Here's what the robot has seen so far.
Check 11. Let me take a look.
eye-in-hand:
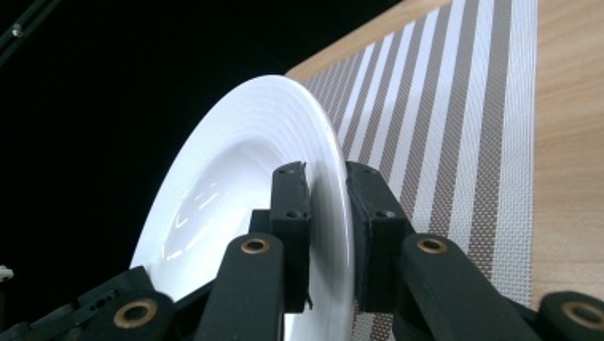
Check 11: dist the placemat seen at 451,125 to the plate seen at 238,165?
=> Estimated: 130 mm.
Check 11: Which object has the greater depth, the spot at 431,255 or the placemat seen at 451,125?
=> I think the placemat seen at 451,125.
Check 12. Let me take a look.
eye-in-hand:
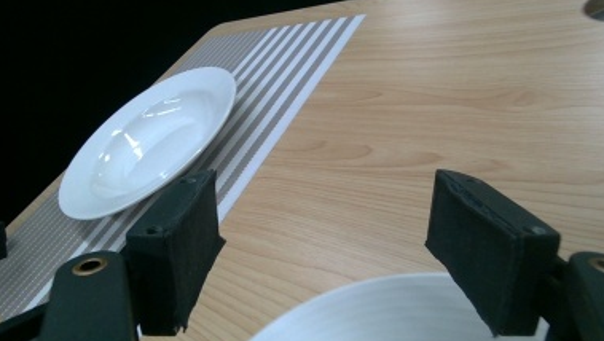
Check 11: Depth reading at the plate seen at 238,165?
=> Approximately 201 mm.
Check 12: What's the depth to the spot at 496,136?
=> Depth: 219 mm.
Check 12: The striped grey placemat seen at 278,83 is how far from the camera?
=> The striped grey placemat seen at 278,83 sits about 377 mm away.
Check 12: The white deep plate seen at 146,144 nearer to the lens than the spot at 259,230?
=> no
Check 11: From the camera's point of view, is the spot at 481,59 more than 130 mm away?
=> yes
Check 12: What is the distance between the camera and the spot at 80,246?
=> Depth: 339 mm.
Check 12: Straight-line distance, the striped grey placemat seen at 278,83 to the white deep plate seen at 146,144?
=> Just about 169 mm.
